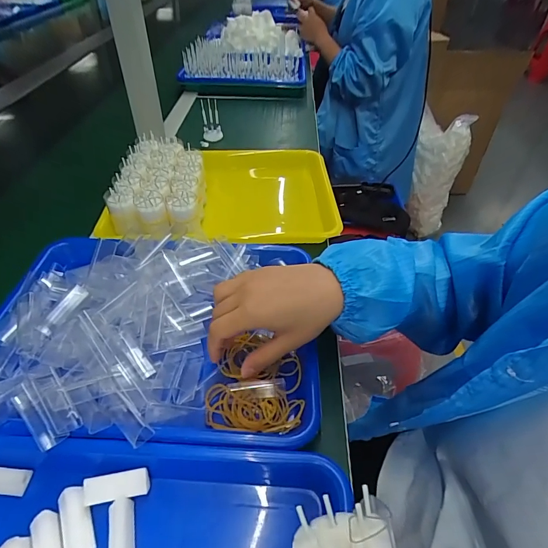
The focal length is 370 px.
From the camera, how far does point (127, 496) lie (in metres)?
0.279

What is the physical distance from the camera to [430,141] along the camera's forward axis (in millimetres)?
1510

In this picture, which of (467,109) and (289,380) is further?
(467,109)

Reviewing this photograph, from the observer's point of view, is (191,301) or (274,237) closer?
(191,301)

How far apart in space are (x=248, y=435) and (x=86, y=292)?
0.680ft

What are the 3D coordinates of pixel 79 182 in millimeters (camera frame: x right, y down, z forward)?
(-632, -296, 1198)

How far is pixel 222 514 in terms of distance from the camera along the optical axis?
29.8 centimetres

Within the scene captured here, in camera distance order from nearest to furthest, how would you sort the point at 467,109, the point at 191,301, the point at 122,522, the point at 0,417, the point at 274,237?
the point at 122,522 → the point at 0,417 → the point at 191,301 → the point at 274,237 → the point at 467,109

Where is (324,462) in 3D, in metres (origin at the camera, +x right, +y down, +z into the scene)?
(0.039, 0.147, 0.291)

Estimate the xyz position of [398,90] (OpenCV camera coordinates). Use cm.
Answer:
(38.2, -56.4, 115.1)

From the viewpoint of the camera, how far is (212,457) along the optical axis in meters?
0.291

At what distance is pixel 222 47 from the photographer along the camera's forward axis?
3.422 ft

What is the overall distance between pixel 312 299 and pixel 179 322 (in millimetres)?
142

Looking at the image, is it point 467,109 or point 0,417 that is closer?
point 0,417

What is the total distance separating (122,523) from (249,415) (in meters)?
0.123

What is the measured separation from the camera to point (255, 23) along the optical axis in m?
1.085

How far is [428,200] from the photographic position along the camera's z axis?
5.117ft

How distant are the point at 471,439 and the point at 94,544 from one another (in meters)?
0.292

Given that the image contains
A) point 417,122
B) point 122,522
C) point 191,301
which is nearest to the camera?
point 122,522

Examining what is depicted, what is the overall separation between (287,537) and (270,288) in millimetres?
194

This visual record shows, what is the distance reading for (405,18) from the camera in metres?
0.975

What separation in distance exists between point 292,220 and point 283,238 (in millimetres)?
232

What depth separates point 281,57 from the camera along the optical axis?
101.4cm
